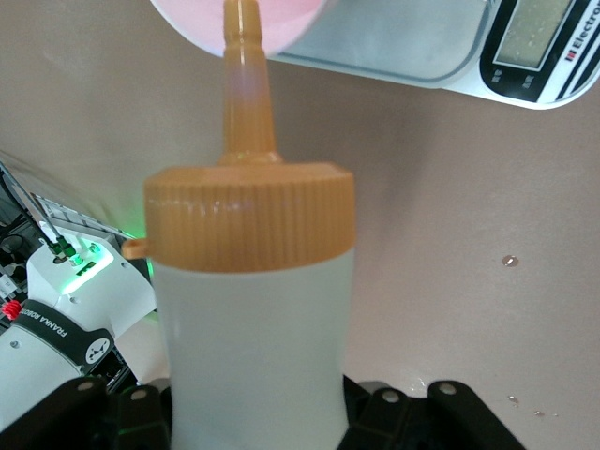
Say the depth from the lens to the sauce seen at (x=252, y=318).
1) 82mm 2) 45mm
1
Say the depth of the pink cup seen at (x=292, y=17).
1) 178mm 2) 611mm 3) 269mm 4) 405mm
1
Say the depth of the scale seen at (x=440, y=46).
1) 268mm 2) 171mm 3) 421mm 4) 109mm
2
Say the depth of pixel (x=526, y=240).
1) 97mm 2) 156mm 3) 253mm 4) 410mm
3
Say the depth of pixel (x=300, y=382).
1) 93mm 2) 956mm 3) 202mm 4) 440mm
1
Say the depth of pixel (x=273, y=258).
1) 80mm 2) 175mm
1
